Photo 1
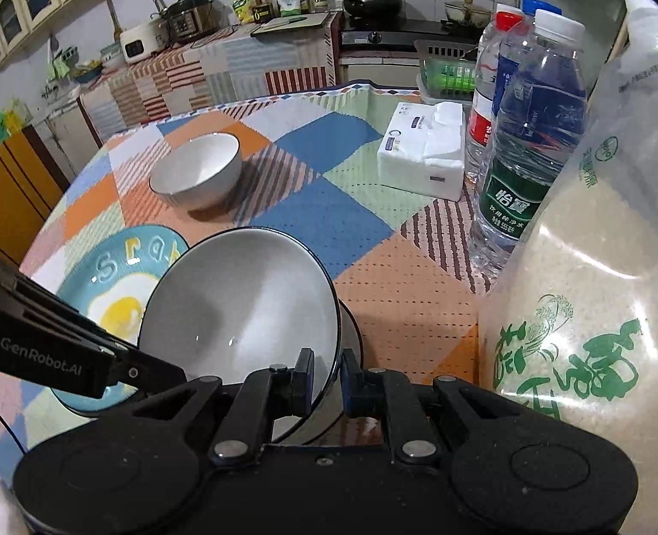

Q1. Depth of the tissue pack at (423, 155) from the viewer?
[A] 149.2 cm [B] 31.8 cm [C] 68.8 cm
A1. [B] 31.8 cm

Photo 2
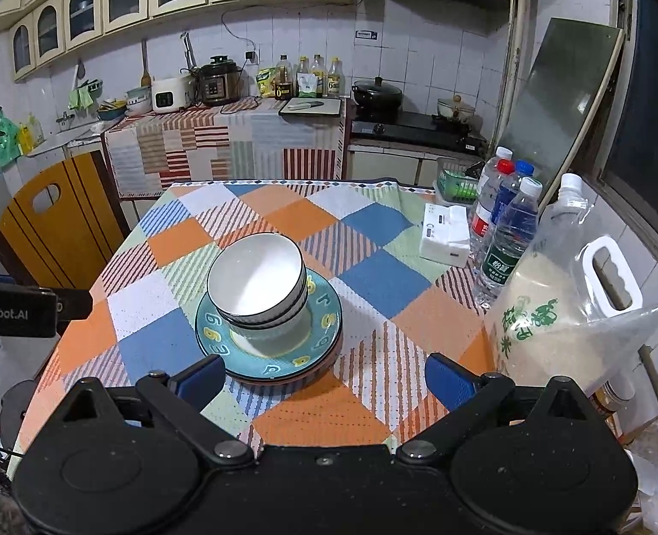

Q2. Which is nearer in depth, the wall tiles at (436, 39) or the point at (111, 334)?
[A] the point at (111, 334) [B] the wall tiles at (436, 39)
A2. [A] the point at (111, 334)

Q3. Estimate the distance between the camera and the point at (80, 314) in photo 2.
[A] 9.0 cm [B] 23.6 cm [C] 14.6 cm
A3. [C] 14.6 cm

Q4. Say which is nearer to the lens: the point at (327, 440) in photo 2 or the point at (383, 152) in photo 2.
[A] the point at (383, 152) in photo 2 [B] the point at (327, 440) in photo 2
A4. [B] the point at (327, 440) in photo 2

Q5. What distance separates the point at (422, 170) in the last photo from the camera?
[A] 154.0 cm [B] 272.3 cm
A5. [A] 154.0 cm

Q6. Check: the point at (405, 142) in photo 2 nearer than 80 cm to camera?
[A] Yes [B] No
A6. [B] No

